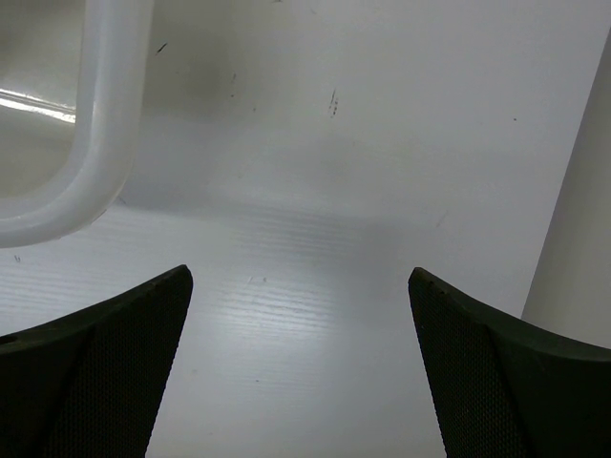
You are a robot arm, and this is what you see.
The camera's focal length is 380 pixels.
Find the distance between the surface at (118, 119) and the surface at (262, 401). about 25.7 centimeters
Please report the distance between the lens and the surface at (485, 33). about 28.7 centimeters
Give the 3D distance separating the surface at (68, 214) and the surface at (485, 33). about 30.6 centimeters
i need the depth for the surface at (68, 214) about 12.3 centimeters
